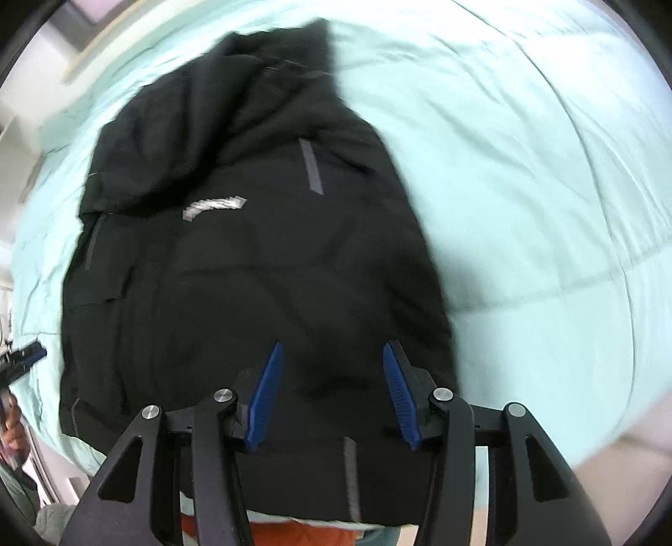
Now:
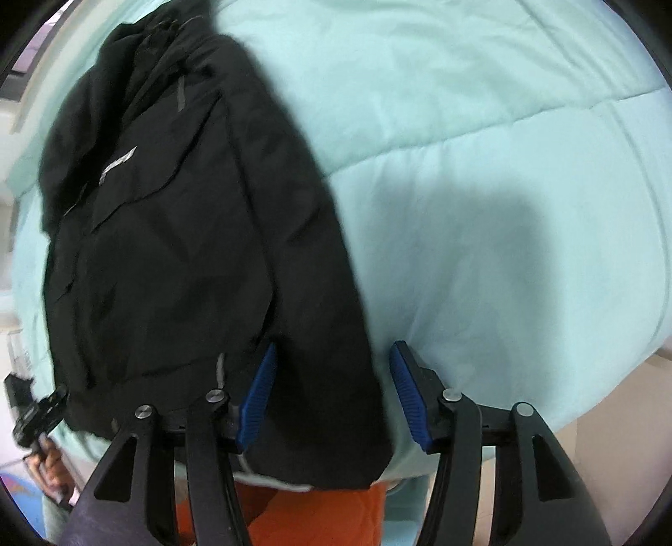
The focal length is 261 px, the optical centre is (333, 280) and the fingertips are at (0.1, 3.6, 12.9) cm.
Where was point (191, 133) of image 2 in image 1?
[336, 228]
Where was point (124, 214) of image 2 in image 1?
[240, 277]
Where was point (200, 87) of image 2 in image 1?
[346, 179]
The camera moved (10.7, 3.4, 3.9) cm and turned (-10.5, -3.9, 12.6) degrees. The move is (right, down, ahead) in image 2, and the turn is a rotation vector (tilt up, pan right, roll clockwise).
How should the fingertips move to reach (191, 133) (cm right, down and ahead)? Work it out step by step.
Same point in image 1: (336, 228)
Lens distortion: too large to triangulate
Depth: about 13.5 cm
Right of the camera: about -9.5 cm
Down from the camera: about -9.9 cm
From the fingertips = (right, down, depth) - fingertips = (-9.5, -9.9, 13.5) - (0.1, 3.6, 12.9) = (-9.6, -13.5, 0.6) cm
Is that point where the fingertips would close? no
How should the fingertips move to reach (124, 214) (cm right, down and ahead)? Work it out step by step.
Same point in image 1: (240, 277)
Lens distortion: too large to triangulate
Depth: about 14.8 cm
Right of the camera: about -16.0 cm
Down from the camera: about -5.1 cm
From the fingertips = (right, down, depth) - fingertips = (-16.0, -5.1, 14.8) - (0.1, 3.6, 12.9) = (-16.1, -8.7, 1.9) cm
Is that point where the fingertips would close? no
